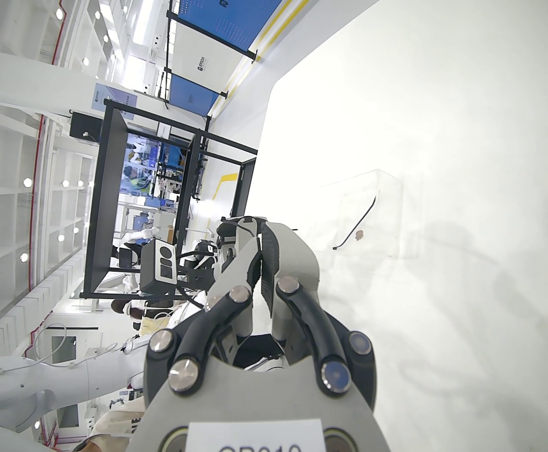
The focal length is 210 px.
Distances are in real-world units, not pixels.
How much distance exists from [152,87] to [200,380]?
560.8cm

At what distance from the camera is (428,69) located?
216mm

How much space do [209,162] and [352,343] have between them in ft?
14.883

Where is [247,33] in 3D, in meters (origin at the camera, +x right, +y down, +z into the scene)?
(-0.250, -2.677, 2.635)

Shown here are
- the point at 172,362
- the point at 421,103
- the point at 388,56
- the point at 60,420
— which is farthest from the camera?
the point at 60,420

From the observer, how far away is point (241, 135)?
2870mm

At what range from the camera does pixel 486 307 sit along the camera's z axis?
0.152 meters

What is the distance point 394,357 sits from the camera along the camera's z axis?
209mm

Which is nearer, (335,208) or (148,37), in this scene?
(335,208)

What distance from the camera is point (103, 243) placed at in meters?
0.852

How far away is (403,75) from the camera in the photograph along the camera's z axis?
0.808ft

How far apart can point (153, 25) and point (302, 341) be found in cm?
560.3

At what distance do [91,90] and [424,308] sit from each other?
494.1 cm

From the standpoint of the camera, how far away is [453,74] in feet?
0.630

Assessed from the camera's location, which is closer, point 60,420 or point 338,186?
point 338,186

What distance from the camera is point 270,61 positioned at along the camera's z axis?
2496mm

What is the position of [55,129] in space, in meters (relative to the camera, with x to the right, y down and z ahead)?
(-3.453, -1.659, 3.150)

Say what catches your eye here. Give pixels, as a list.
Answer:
- small clear plastic box (387,188)
